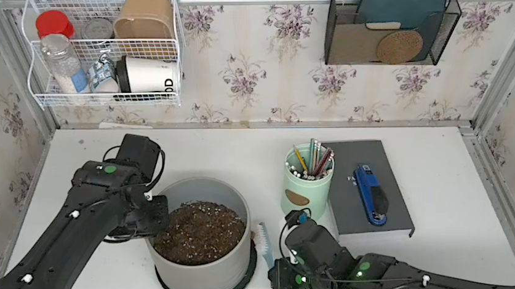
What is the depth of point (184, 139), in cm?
120.8
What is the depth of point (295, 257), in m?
0.676
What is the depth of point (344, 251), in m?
0.666
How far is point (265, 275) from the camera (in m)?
0.947
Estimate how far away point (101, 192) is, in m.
0.569
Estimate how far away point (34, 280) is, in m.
0.459
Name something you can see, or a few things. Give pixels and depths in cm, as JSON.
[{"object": "white wire basket", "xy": [82, 54], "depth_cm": 95.8}, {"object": "clear plastic bottle", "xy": [61, 59], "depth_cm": 87.2}, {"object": "white cylindrical speaker", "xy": [133, 75], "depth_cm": 94.2}, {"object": "grey notebook", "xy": [367, 198], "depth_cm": 101.0}]
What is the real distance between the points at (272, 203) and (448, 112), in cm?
58.7
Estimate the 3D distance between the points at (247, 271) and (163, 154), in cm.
32.8
